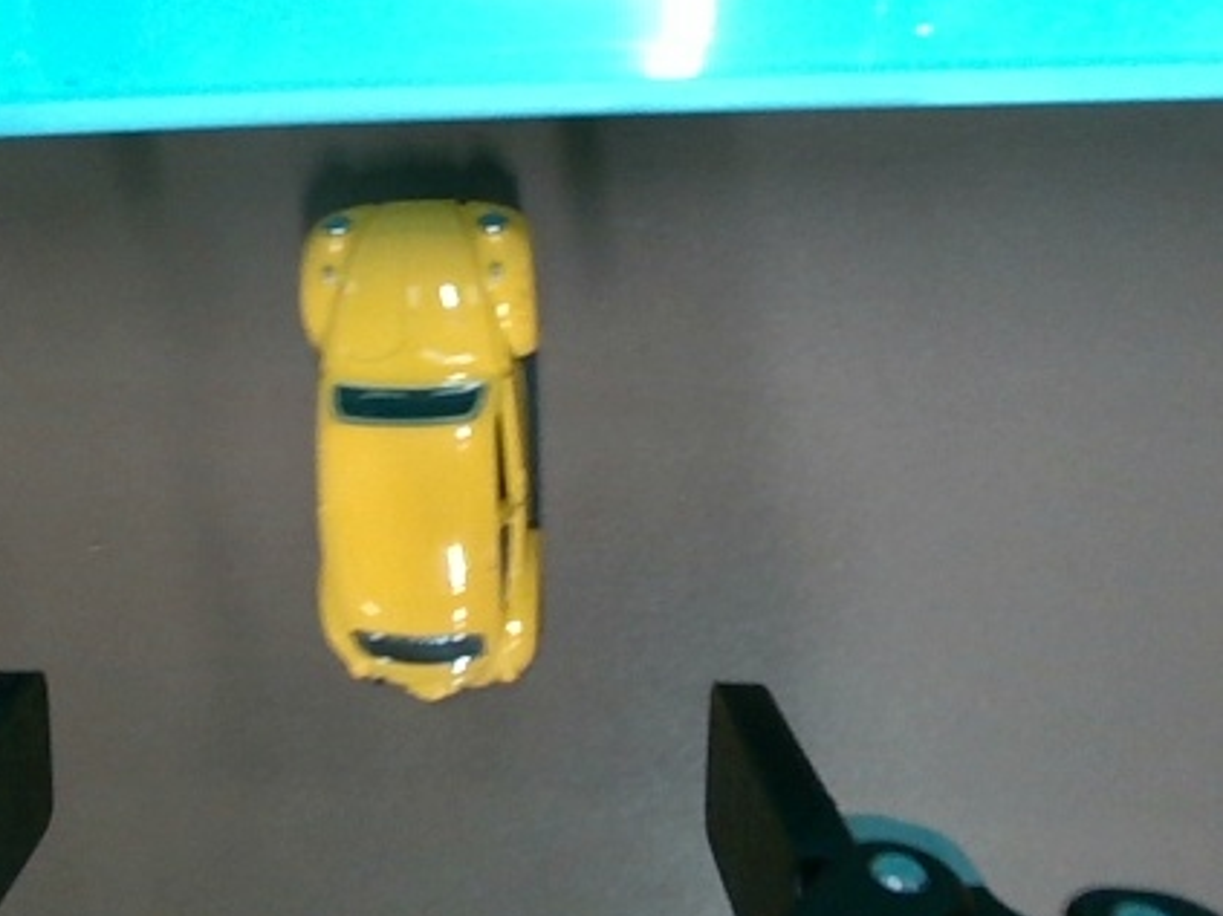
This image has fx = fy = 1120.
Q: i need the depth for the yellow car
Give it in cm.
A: 22.1cm.
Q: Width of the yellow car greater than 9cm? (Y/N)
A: N.
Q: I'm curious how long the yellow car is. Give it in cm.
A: 10.3cm.
